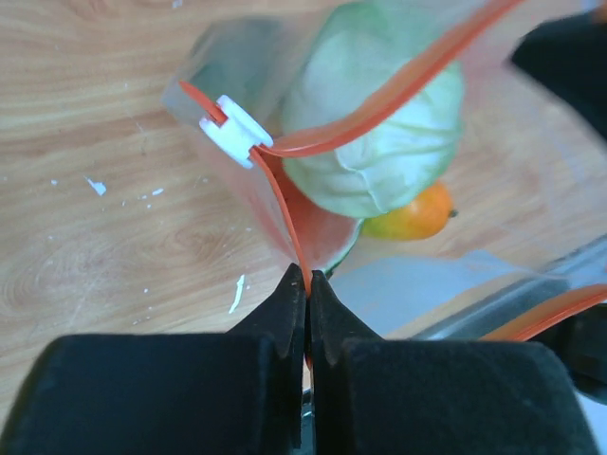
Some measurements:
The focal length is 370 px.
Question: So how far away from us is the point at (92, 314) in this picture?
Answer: Around 28 centimeters.

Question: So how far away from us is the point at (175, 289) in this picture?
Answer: Around 30 centimeters.

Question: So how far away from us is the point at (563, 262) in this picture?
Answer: Around 48 centimeters.

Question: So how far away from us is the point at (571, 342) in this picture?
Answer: Around 35 centimeters.

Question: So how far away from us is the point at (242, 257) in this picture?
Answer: Around 32 centimeters.

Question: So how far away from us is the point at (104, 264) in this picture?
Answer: Around 28 centimeters.

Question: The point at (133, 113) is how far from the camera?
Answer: 28 centimeters from the camera.

